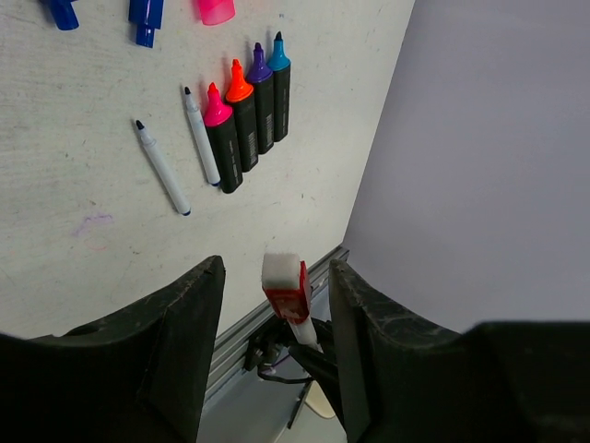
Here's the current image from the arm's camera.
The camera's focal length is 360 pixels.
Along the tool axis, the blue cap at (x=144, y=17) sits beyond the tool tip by 12.1 centimetres.
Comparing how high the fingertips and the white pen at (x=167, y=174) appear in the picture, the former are lower.
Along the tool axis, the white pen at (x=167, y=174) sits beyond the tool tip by 10.2 centimetres.
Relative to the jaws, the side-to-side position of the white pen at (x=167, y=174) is 7.9 centimetres to the left.
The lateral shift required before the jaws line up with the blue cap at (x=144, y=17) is 7.1 centimetres to the left.
